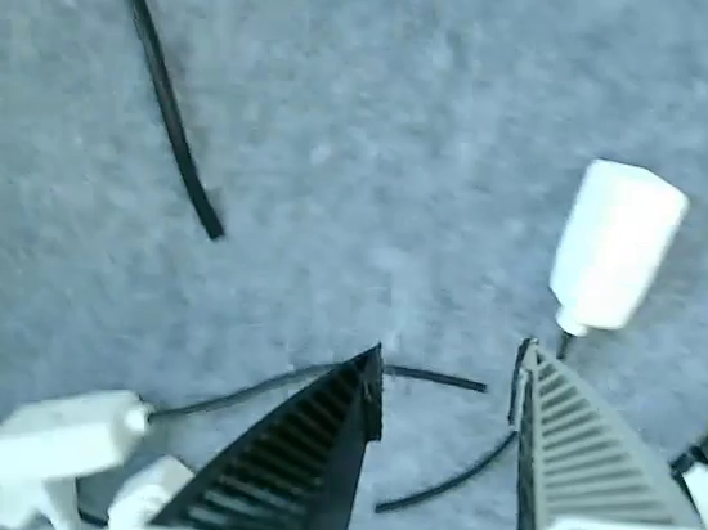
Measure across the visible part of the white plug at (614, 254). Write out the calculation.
True size ≈ 3.2 cm
Edge pixels: (564, 230), (656, 275)
Size in pixels = √((656 - 564)² + (275 - 230)²) = 102 px
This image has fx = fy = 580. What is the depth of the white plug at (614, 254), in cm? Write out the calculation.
Distance = focal length · true size / size in pixels = 580 · 3.2 / 102 = 18.2 cm
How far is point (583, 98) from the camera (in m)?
0.177
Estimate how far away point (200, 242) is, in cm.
19.9
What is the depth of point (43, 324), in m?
0.215
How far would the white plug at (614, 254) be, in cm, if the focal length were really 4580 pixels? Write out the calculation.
Distance = focal length · true size / size in pixels = 4580 · 3.2 / 102 = 143.7 cm
